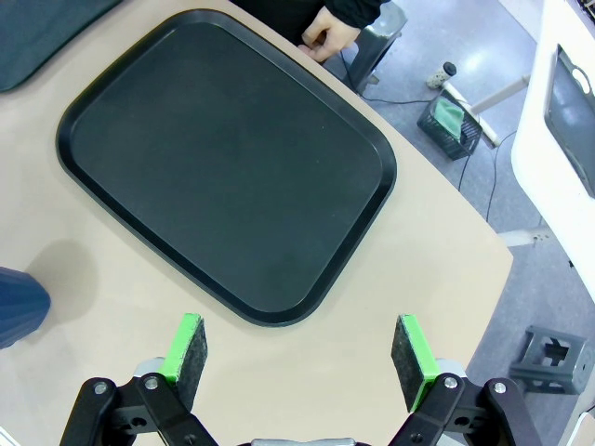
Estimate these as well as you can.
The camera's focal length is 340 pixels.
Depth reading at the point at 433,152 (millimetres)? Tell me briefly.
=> The camera is 1502 mm from the point at 433,152.
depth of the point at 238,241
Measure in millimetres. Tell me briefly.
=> About 335 mm from the camera.
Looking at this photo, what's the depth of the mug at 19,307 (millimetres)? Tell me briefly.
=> Approximately 202 mm.
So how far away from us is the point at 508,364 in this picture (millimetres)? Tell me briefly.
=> It's 1497 mm away.
